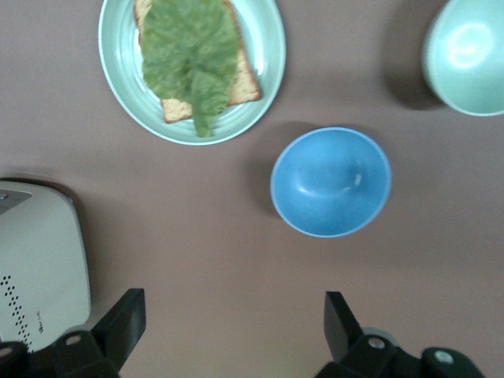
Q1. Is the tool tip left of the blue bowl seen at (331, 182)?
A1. yes

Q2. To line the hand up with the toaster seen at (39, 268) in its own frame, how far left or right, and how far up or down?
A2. The sideways and vertical offset from the gripper's axis to the toaster seen at (39, 268) is 24 cm left and 4 cm down.

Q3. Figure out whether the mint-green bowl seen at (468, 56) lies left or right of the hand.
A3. That's right.

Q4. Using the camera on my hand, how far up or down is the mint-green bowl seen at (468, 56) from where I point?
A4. Looks like 20 cm up.

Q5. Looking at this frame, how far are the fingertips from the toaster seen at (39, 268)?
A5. The gap is 30 cm.

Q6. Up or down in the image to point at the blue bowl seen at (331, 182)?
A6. Head up to aim at the blue bowl seen at (331, 182).

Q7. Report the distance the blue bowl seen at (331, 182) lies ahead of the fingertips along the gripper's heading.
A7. 24 cm along the approach axis.

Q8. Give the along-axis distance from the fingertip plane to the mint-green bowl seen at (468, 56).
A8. 19 cm from the fingertips.

